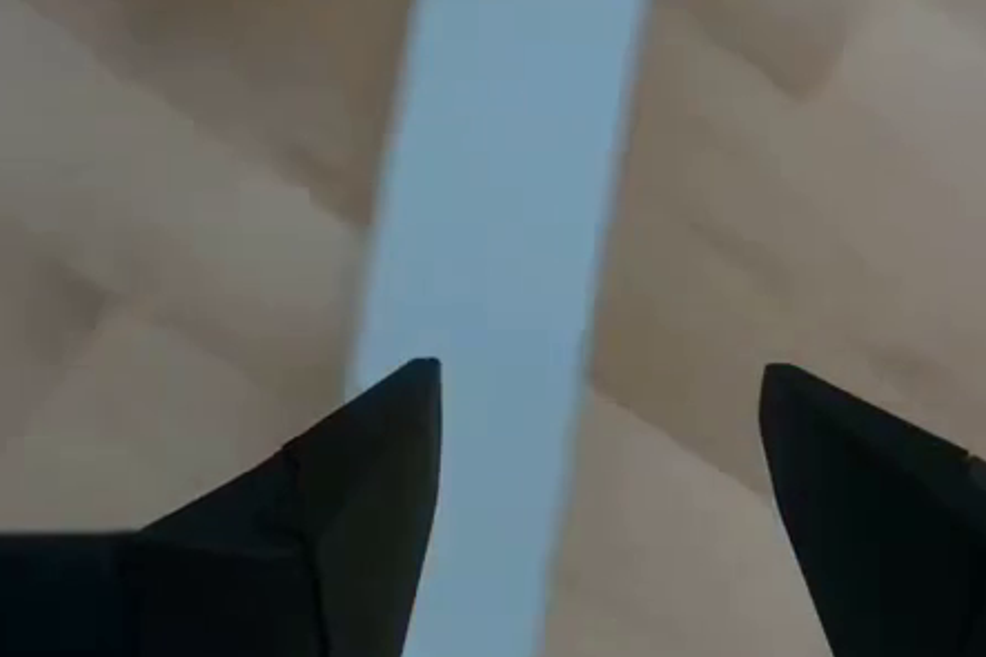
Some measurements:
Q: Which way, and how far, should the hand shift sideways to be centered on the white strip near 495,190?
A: 1.9 centimetres to the left
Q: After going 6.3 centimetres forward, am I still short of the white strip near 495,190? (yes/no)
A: Yes
